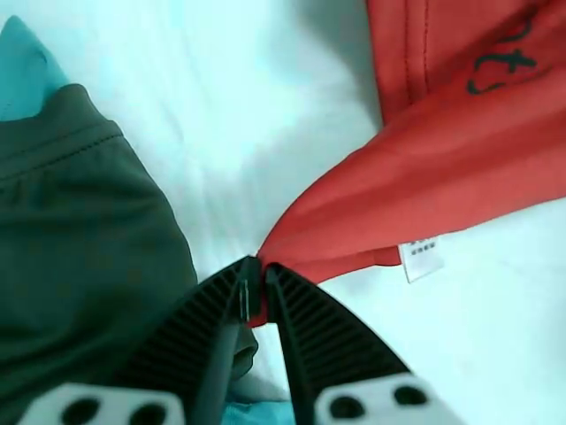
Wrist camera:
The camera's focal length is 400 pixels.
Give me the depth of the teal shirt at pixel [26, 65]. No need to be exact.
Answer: 0.16 m.
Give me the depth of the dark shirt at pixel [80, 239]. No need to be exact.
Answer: 0.15 m.
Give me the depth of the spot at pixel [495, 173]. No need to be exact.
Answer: 0.14 m.
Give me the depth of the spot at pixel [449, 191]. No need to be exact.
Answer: 0.14 m.
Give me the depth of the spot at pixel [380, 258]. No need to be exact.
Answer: 0.16 m.
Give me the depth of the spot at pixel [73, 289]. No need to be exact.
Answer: 0.15 m.
